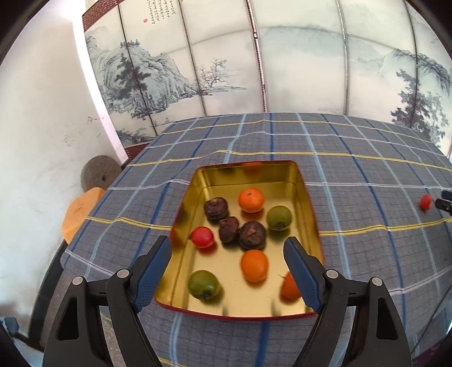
breadth of the red fruit near column 201, row 236 = 3 cm
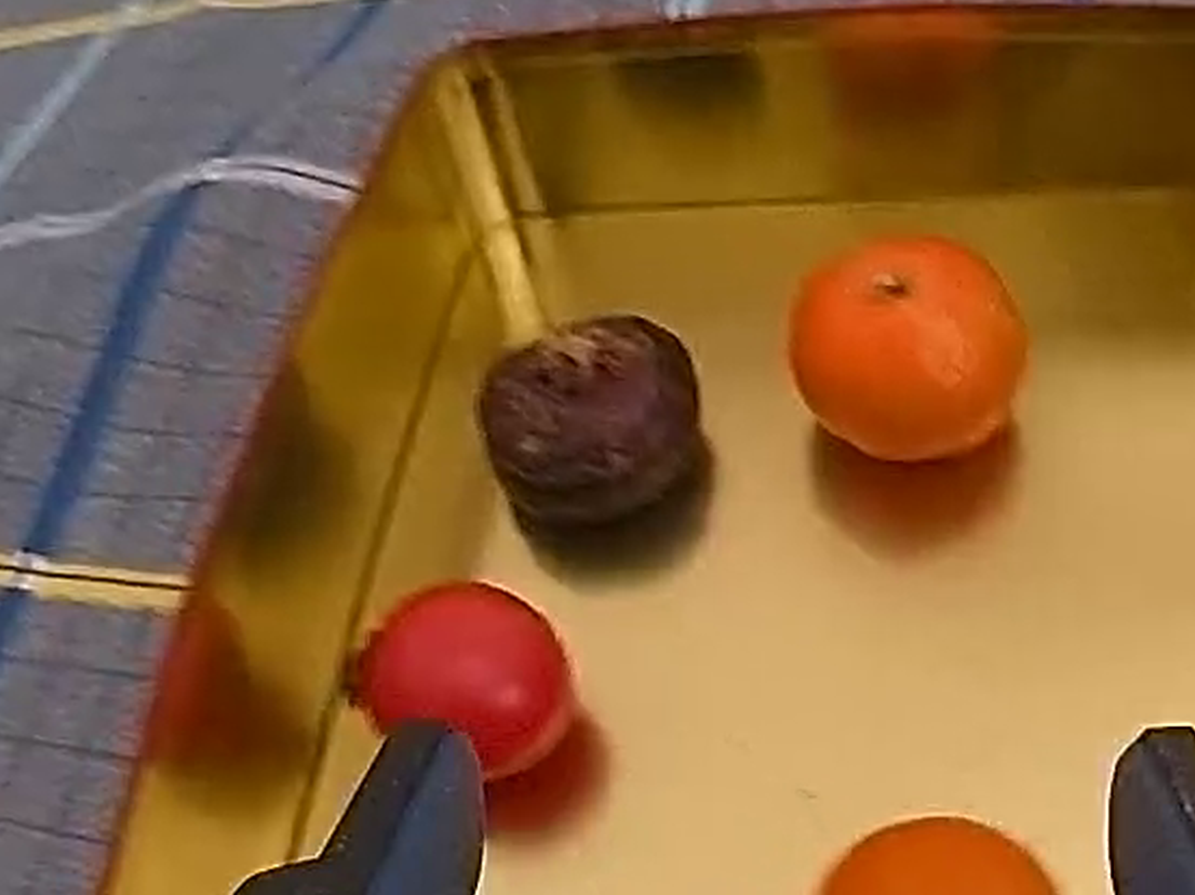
breadth of the brown fruit near column 584, row 413 = 4 cm
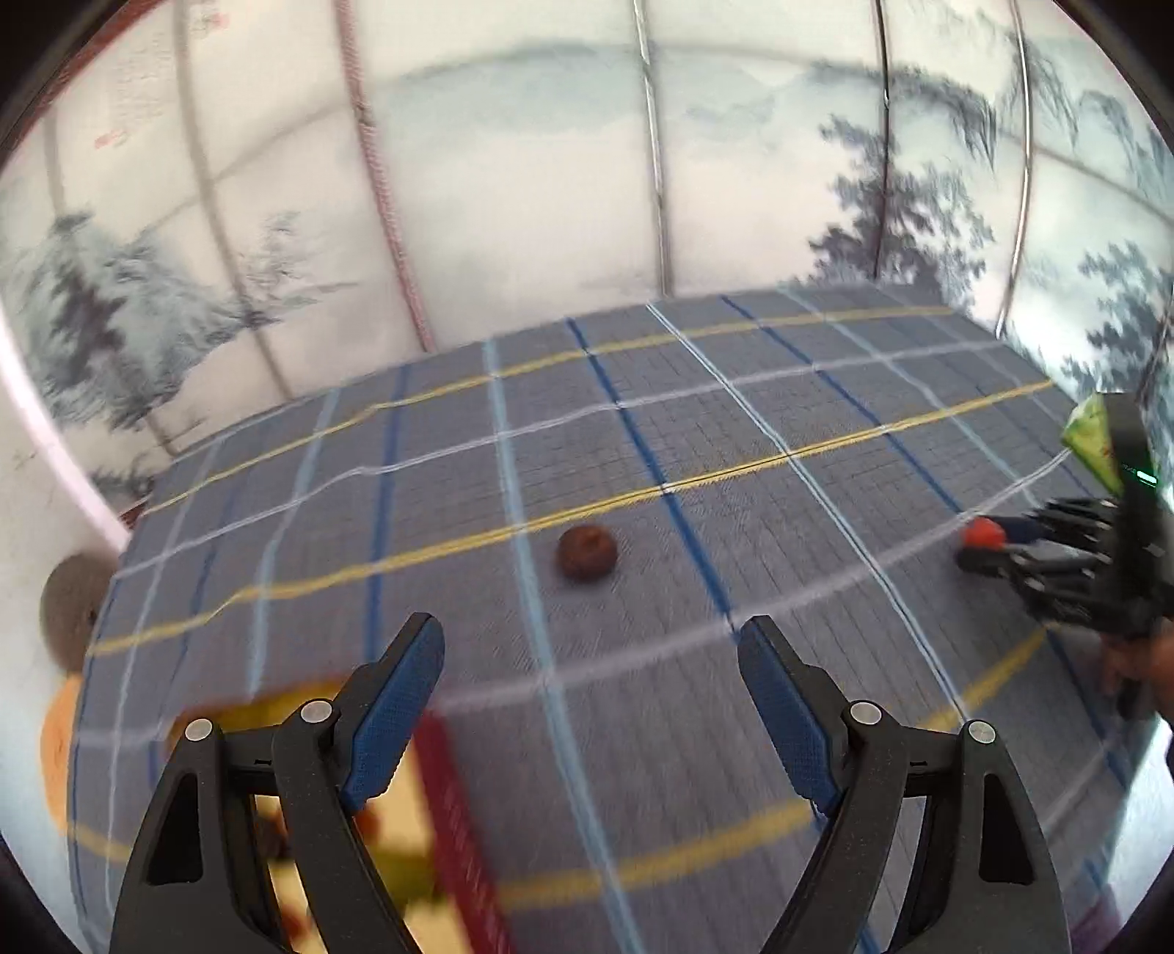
breadth of the dark brown wrinkled fruit near column 588, row 551 = 4 cm
